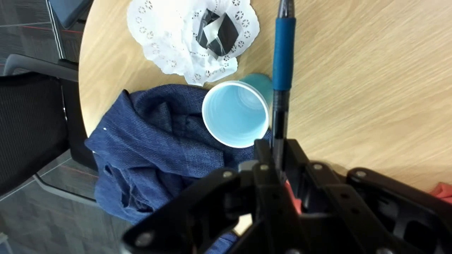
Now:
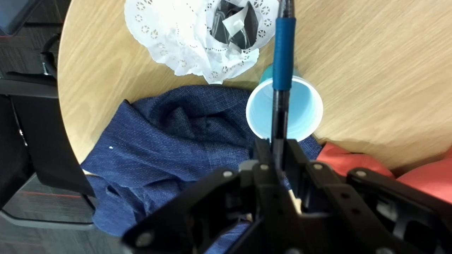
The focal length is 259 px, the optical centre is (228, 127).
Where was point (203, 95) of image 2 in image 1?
[187, 94]
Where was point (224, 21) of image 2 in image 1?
[204, 28]
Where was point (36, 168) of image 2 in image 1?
[70, 145]
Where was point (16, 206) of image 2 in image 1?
[58, 178]
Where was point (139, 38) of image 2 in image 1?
[136, 37]
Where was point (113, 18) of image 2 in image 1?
[122, 17]
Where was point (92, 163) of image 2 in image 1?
[92, 141]
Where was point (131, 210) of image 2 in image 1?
[120, 191]
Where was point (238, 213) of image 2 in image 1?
on the gripper
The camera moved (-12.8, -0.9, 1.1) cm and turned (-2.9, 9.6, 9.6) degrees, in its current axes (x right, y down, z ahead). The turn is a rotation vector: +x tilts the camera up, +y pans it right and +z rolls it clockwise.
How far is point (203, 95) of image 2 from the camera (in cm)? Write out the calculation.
Same point in image 1: (187, 94)
Lens distortion: small
Without the rotation = (187, 94) rotated by (2.9, -9.6, -9.6) degrees = (134, 90)
Disparity in x = 134 - 203 = -69 px
Pixels from centre = 134 - 228 = -94 px
Depth = (focal length × move right - pixels from centre × move ahead) / disparity = (259 × (-12.8) - (-94) × 1.1) / (-69) = (-3315.2 - (-103.4)) / (-69) = -3211.8 / (-69) = 46.5 cm
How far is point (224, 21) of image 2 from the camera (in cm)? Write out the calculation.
Same point in image 1: (204, 28)
Lens distortion: small
Without the rotation = (204, 28) rotated by (2.9, -9.6, -9.6) degrees = (140, 18)
Disparity in x = 140 - 224 = -84 px
Pixels from centre = 140 - 228 = -88 px
Depth = (focal length × move right - pixels from centre × move ahead) / disparity = (259 × (-12.8) - (-88) × 1.1) / (-84) = (-3315.2 - (-96.8)) / (-84) = -3218.4 / (-84) = 38.3 cm
